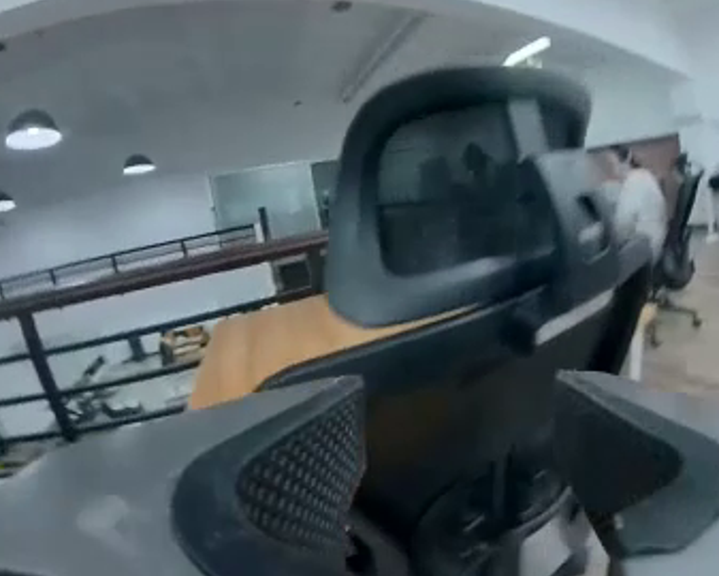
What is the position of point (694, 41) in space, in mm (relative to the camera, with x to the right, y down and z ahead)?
(3863, -2849, 1725)

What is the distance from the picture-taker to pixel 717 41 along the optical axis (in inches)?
58.12

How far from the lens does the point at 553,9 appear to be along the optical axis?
1.330 meters

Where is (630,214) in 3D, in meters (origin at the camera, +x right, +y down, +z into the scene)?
(1.511, -0.365, 1.362)

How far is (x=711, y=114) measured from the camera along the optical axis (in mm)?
1963

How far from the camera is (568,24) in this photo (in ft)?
4.518

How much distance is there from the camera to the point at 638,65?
6.094 ft

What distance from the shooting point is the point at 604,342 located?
40.8cm

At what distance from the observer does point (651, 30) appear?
1671mm

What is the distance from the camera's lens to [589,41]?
1.535 meters

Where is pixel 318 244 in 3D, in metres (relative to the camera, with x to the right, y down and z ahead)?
(-0.174, -0.181, 1.387)

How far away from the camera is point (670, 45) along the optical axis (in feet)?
5.914
